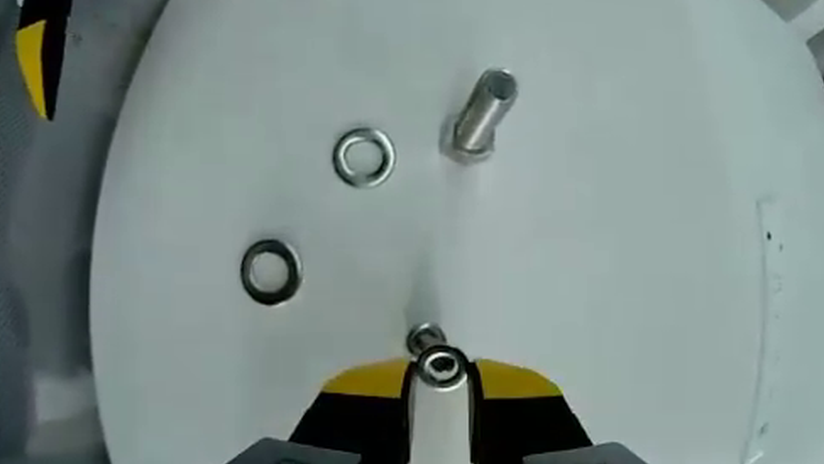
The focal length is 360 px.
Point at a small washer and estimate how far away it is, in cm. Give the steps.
Pixel: (364, 136)
Edges: (334, 157), (395, 157)
Size in pixels = 395 - 334 = 61 px
True size ≈ 3.5 cm
Depth = focal length * true size / size in pixels = 360 * 3.5 / 61 = 20.7 cm
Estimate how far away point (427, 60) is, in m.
0.22
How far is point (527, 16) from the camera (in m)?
0.24
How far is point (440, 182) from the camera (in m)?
0.20
